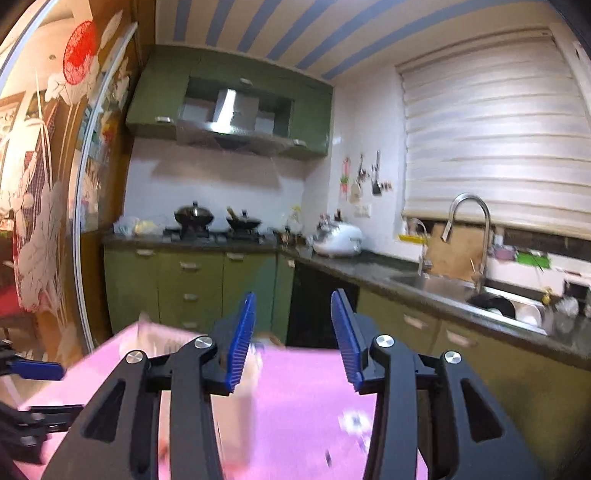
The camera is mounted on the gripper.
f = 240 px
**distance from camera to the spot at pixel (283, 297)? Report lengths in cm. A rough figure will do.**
164 cm

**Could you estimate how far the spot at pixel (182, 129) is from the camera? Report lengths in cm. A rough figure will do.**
144 cm

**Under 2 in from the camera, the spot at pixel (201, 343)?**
no

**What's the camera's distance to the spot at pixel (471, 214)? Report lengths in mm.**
1033 mm

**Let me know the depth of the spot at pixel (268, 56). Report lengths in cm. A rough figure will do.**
158 cm

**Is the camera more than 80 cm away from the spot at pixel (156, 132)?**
yes

